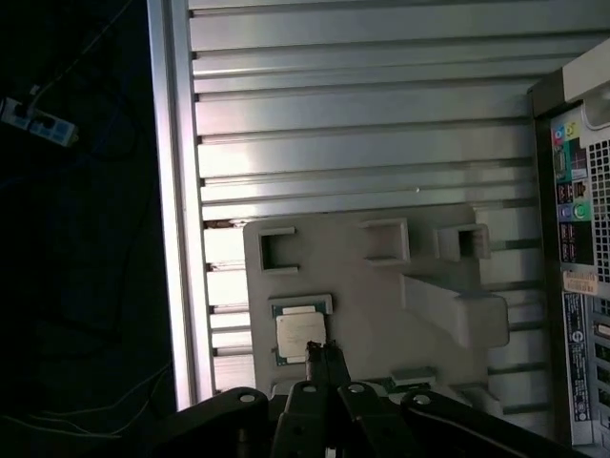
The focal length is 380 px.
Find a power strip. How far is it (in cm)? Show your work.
Location: (43, 124)
Edge pixels: (34, 135), (43, 112)
Span in the image = sqrt((43 - 34)^2 + (135 - 112)^2) = 25 px
Physical span: about 7.6 cm
Depth = focal length * physical span / span in the image = 380 * 7.6 / 25 = 115.5 cm
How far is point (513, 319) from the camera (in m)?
0.360
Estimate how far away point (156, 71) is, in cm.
35.0
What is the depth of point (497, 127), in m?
0.359
